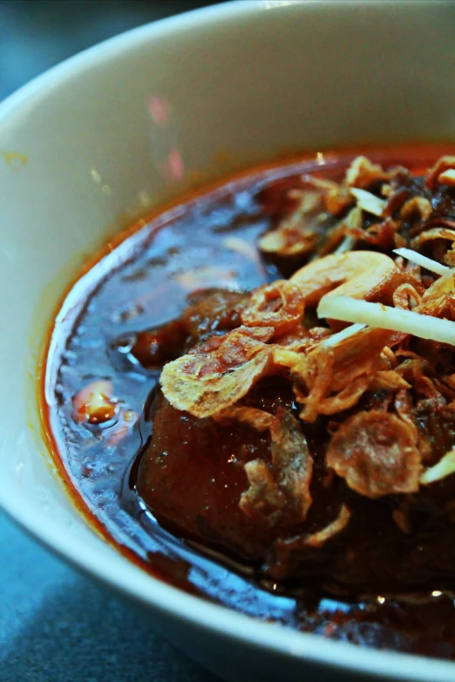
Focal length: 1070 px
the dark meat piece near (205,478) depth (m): 0.193
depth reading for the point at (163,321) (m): 0.242
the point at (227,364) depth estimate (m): 0.197
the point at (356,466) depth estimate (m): 0.177
